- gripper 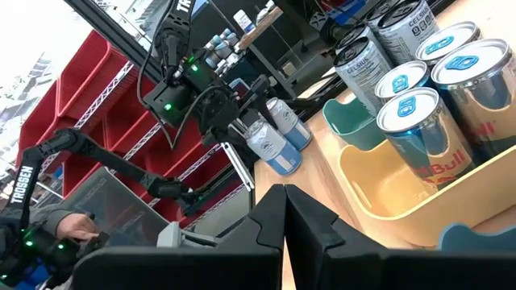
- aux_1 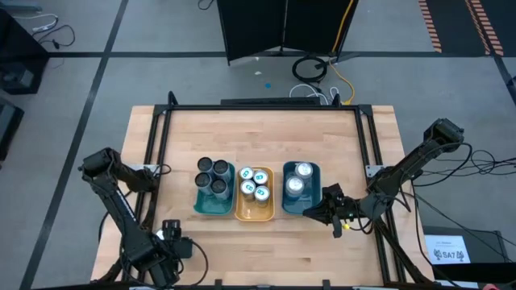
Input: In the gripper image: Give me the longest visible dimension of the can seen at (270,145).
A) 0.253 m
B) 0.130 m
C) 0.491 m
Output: B)
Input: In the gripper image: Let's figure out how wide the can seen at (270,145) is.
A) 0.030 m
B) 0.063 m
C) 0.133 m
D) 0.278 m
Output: B)
